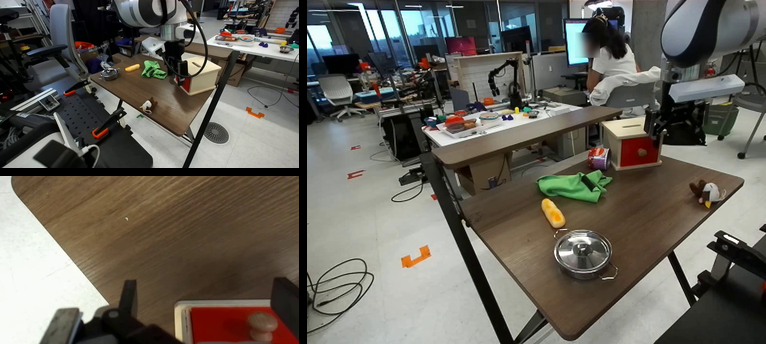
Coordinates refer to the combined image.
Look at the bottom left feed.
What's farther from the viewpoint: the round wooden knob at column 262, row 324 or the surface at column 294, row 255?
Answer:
surface at column 294, row 255
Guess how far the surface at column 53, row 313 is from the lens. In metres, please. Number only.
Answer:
1.215
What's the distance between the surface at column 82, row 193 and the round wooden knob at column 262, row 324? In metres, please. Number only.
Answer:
0.197
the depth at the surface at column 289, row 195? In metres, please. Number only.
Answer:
0.212
